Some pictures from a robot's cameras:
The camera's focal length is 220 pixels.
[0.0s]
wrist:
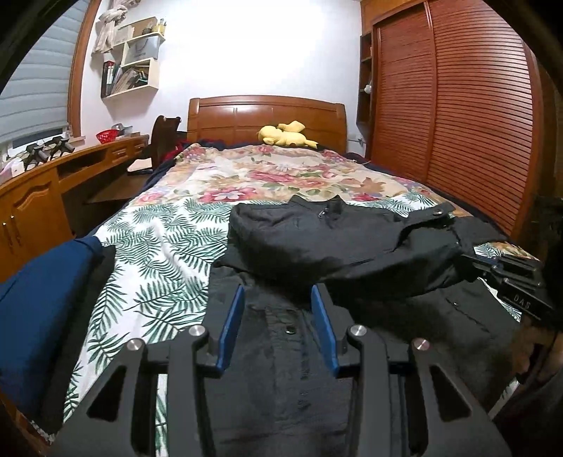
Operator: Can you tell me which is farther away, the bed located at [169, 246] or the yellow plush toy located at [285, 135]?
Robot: The yellow plush toy.
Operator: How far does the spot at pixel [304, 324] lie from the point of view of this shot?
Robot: 0.25 meters.
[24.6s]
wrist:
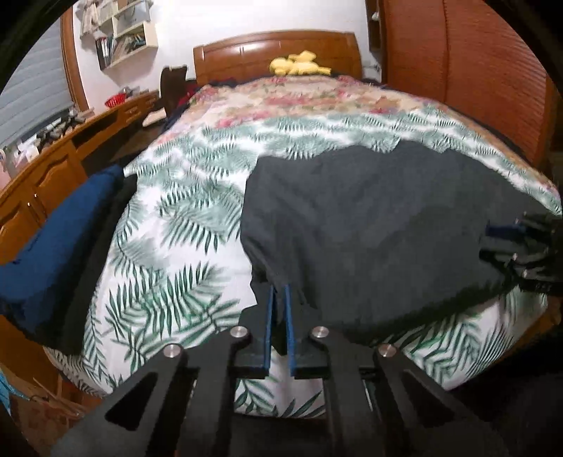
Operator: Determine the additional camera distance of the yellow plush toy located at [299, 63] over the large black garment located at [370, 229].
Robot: 1.15 meters.
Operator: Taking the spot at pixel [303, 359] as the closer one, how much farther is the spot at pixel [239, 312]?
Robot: 0.11 meters.
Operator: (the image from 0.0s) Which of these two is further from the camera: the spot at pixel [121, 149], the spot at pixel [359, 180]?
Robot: The spot at pixel [121, 149].
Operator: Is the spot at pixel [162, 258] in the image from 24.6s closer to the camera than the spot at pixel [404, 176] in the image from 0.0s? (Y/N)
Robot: Y.
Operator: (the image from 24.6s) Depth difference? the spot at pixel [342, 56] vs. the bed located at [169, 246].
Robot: 1.13 meters.
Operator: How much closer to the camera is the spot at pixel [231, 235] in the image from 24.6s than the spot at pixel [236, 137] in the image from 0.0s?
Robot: 1.45 meters.
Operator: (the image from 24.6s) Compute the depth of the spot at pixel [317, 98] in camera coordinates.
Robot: 0.92 meters.
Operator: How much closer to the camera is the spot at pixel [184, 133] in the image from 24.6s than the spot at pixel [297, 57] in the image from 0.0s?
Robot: 0.82 meters.
